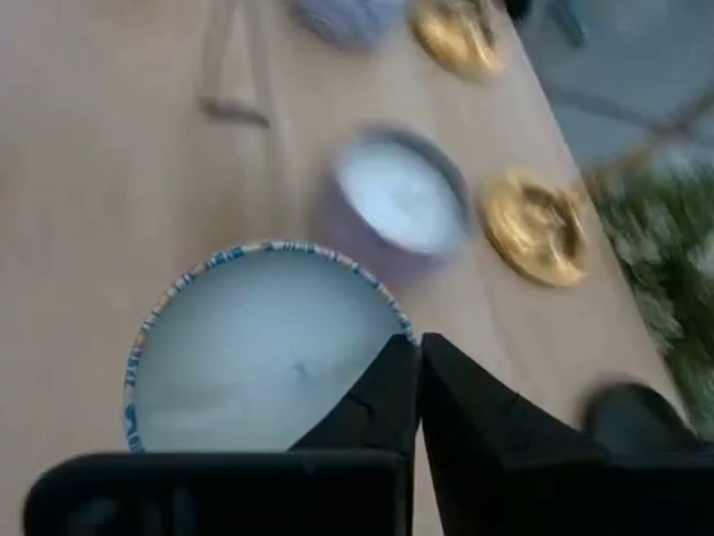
- How far would I have to move to get from the spot at [635, 29] to the spot at [510, 85] in a straight line? Give it in centimeters.
- 298.4 cm
- Which one's nearer, the spot at [635, 29] or the spot at [436, 457]?
- the spot at [436, 457]
- Need the farther of the spot at [180, 139] and the spot at [289, 234] from the camera.
- the spot at [180, 139]
- Which one's further back, the spot at [438, 355] or the spot at [510, 85]?
- the spot at [510, 85]
- From this vantage point, how far off is the spot at [473, 79]? Give it in centimeters.
- 30.1 cm
- Estimate the distance that separates the spot at [289, 234] and the spot at [436, 457]. Give it in centimeters.
- 13.0 cm
